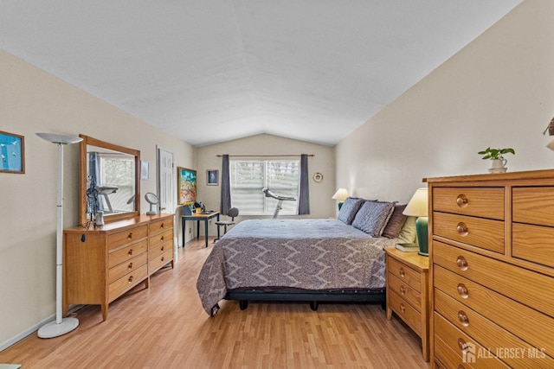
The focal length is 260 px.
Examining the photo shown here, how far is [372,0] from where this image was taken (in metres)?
1.66

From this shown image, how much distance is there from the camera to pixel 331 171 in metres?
6.45

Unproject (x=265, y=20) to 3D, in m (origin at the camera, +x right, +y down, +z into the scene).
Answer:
(-0.09, -1.29, 2.08)

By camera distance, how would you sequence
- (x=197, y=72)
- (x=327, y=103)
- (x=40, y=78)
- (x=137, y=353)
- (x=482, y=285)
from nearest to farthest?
(x=482, y=285) → (x=137, y=353) → (x=40, y=78) → (x=197, y=72) → (x=327, y=103)

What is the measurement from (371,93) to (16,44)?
3.29 metres

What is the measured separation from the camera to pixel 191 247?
527cm

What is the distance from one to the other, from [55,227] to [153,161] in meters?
2.05

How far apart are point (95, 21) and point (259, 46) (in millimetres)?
1299

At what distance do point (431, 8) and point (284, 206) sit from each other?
17.1ft

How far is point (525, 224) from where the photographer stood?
1.03 metres

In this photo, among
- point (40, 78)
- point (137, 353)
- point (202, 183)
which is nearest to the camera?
point (137, 353)

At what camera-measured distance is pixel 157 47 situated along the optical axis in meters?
2.30

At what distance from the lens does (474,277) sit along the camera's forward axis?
127cm

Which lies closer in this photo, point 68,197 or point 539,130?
point 539,130

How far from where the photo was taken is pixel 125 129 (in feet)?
11.7

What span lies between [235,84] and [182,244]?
347cm

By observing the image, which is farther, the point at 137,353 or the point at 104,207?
the point at 104,207

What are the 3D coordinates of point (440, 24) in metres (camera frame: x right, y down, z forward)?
(1.12, -1.10, 1.81)

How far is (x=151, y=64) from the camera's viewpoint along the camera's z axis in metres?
2.55

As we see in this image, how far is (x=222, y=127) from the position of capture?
5.22m

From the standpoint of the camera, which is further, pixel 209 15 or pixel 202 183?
pixel 202 183

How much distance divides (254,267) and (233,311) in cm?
49

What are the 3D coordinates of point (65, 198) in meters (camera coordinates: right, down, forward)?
(-2.06, 0.13, 2.57)
